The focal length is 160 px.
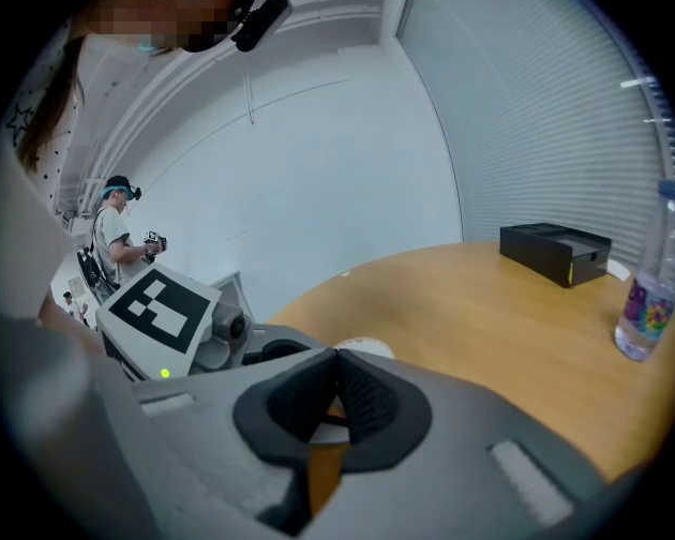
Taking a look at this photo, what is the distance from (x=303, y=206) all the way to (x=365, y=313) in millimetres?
1165

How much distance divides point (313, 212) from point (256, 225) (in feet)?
1.74

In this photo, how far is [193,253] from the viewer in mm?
1440

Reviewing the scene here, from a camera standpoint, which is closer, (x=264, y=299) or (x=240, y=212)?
(x=240, y=212)

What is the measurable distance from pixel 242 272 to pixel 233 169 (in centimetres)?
97.9

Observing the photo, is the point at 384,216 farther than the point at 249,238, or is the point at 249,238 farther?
the point at 249,238

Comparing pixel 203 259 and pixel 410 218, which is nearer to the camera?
pixel 410 218

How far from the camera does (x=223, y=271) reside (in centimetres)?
147.2

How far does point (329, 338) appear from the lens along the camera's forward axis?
25.9cm

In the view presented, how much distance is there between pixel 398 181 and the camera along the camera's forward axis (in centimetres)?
112.5

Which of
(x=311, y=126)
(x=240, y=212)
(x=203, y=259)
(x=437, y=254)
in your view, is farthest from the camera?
(x=203, y=259)

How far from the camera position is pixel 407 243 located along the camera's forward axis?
49.49 inches

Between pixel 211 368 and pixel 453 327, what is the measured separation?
0.28 meters

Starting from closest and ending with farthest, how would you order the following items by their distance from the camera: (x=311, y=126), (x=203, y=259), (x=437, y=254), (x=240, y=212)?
(x=437, y=254) → (x=311, y=126) → (x=240, y=212) → (x=203, y=259)

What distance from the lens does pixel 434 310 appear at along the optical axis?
0.25 meters

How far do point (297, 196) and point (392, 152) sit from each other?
83.9 centimetres

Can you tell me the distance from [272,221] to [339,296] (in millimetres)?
1155

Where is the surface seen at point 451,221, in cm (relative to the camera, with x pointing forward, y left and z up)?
(101.1, -83.4, 35.6)

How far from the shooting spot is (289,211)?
4.152 ft

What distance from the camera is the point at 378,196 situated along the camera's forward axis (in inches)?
46.28

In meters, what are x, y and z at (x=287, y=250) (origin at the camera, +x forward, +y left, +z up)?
(1.362, 0.432, 0.172)

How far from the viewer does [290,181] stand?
3.920 feet

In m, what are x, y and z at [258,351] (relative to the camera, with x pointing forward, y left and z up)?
(0.124, 0.068, -0.071)
